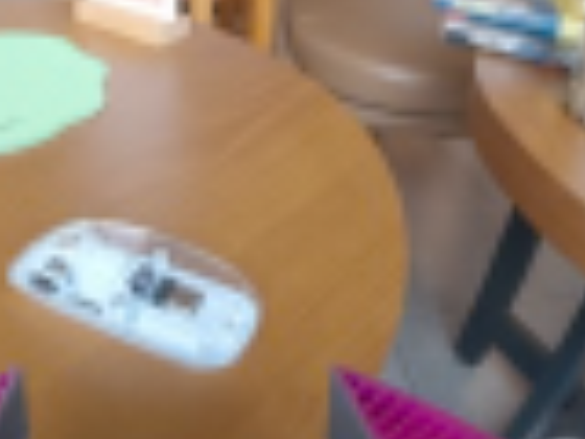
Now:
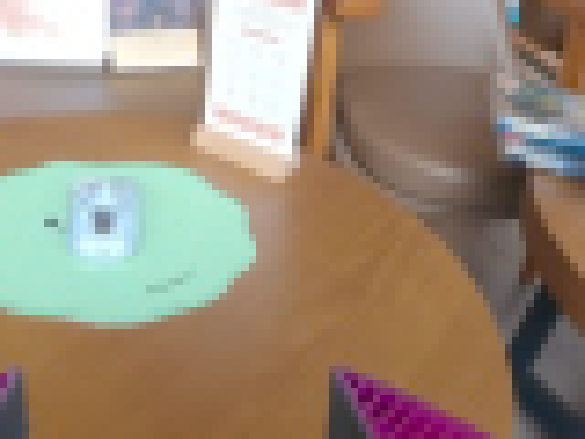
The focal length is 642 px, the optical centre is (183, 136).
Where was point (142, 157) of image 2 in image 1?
[17, 28]
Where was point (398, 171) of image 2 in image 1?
[340, 74]
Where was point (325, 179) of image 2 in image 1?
[216, 48]
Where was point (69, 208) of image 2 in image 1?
out of view
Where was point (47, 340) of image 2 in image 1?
out of view
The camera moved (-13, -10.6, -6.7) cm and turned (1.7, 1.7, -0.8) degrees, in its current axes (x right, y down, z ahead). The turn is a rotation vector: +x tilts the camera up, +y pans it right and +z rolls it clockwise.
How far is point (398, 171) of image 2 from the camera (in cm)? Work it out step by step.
In image 1: (340, 74)
Lens distortion: too large to triangulate
Depth: about 91.2 cm
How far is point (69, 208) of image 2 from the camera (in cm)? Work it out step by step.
In image 1: out of view, so can't triangulate
Depth: about 55.0 cm
